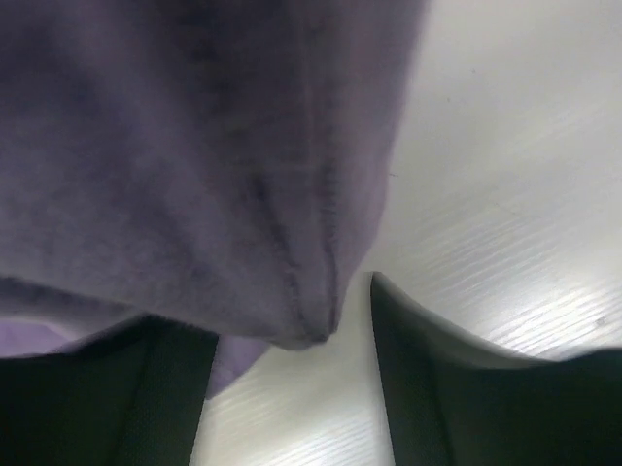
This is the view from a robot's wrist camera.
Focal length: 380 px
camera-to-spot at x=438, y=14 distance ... 21.6 cm.
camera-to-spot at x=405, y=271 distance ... 20.1 cm.
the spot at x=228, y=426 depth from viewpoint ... 19.5 cm.
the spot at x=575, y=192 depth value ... 20.4 cm.
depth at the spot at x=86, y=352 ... 7.3 cm.
